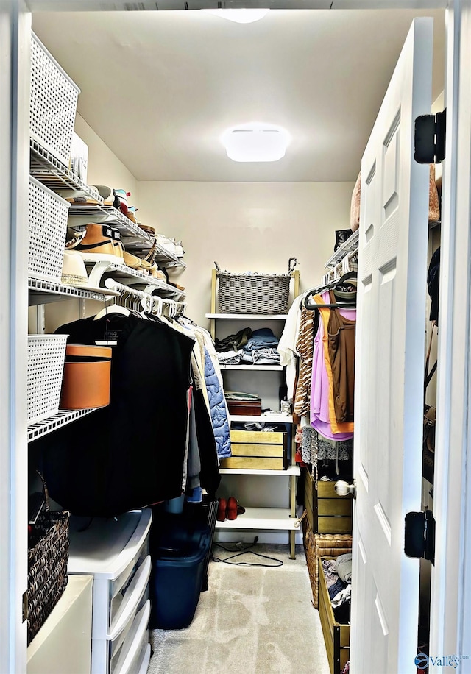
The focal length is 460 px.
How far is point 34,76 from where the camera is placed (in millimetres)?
1057

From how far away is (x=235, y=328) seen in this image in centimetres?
360

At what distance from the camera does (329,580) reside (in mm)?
2182

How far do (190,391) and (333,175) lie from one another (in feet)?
6.90

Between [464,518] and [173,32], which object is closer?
[464,518]

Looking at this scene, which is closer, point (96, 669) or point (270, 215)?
point (96, 669)

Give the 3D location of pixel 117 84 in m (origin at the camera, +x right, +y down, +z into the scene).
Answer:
(-0.54, -1.16, 2.13)

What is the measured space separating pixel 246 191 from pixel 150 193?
74cm

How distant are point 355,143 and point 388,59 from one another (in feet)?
2.78

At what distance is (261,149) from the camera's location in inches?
104

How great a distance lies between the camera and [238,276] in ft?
10.7

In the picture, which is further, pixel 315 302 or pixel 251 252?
pixel 251 252

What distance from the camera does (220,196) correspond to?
11.7 feet

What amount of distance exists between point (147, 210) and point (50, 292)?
253 cm

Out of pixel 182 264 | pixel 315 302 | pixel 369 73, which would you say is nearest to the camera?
pixel 369 73

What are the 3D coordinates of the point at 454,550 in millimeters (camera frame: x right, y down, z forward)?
(342, 333, 724)

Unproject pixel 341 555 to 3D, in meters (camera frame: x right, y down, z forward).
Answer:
(0.53, 1.09, 2.31)

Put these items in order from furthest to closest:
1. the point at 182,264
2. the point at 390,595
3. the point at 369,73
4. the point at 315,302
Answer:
1. the point at 182,264
2. the point at 315,302
3. the point at 369,73
4. the point at 390,595

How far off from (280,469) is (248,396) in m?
0.55

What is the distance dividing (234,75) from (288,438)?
227 centimetres

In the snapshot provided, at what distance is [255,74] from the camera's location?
6.61 ft

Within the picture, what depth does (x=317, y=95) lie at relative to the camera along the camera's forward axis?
7.18ft

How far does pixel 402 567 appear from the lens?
833 mm
